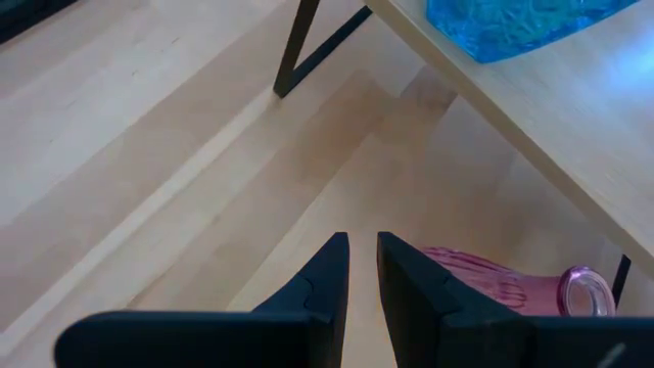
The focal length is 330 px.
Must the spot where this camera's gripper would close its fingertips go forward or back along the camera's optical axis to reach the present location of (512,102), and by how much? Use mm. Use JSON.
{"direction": "forward", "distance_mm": 55}

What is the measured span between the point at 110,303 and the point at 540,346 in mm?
252

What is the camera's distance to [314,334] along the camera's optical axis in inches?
1.38

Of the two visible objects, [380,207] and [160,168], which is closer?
[160,168]

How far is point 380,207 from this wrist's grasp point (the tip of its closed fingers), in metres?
0.187

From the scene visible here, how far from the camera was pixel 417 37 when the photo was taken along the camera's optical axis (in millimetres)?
159

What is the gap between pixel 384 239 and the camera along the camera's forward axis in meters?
0.098

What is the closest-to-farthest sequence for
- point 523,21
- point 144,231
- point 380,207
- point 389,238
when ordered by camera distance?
point 389,238 → point 523,21 → point 144,231 → point 380,207

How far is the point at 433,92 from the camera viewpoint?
342 mm

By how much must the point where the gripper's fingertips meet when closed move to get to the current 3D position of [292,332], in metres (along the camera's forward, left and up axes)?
(-0.075, 0.014, 0.004)

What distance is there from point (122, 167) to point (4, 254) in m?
0.084

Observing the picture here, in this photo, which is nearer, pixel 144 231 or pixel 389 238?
pixel 389 238

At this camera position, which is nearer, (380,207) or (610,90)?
(610,90)

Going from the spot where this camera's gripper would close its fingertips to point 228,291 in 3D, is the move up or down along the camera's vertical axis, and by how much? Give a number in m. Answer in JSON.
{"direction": "down", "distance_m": 0.057}

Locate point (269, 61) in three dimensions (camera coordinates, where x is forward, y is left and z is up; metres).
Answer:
(0.293, 0.054, 0.111)

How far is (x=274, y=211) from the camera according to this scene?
0.264 meters

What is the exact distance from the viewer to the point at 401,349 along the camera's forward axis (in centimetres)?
8.0

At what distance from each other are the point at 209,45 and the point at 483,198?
292mm

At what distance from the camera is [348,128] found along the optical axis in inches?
11.88

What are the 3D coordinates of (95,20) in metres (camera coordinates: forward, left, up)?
(0.254, 0.182, 0.129)

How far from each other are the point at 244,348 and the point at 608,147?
22.0 cm

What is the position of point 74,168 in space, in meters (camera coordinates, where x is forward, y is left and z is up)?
(0.228, 0.178, 0.013)

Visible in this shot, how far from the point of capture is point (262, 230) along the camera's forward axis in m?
0.257

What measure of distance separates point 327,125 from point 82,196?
0.632ft

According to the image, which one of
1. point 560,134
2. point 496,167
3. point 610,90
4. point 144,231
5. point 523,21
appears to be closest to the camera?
point 523,21

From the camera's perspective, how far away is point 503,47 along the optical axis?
0.503 ft

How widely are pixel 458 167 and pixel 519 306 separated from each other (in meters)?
0.170
